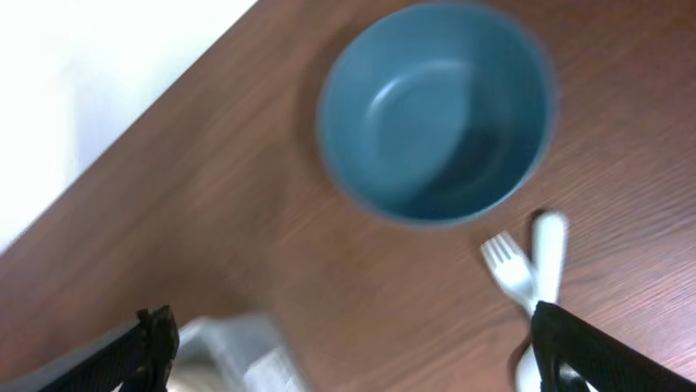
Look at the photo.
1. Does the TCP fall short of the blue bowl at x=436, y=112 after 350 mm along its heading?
no
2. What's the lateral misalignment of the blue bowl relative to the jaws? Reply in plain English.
Best guess: 82 mm right.
